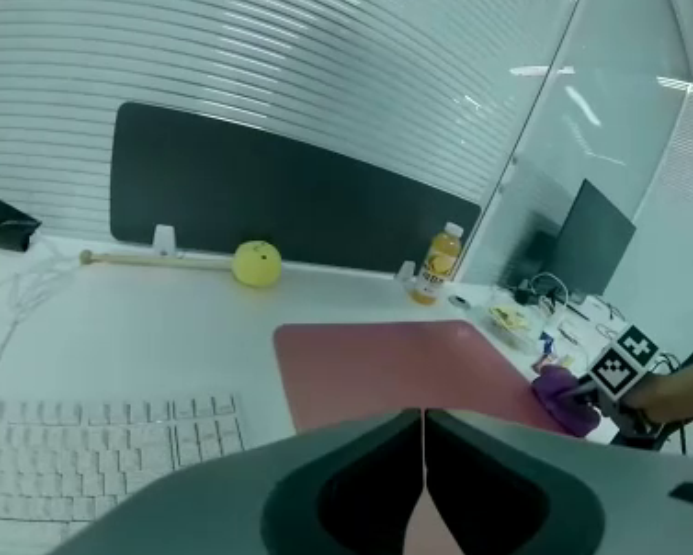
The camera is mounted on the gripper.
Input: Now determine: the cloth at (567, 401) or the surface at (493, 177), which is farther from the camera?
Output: the surface at (493, 177)
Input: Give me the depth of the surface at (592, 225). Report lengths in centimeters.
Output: 68 cm
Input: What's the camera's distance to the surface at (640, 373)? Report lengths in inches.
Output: 8 in
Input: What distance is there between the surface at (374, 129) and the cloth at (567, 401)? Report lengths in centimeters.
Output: 63 cm
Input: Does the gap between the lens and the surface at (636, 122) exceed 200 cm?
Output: no
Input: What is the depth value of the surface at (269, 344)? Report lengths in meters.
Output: 0.40 m
